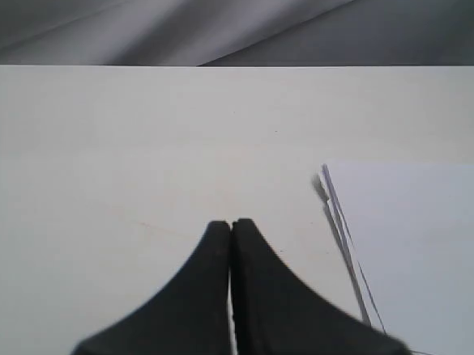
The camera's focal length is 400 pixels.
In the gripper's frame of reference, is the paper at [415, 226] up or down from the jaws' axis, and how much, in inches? down 4.6 inches
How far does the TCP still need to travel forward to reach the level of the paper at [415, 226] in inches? 8.7 inches
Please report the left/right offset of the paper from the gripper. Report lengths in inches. right 6.7 inches
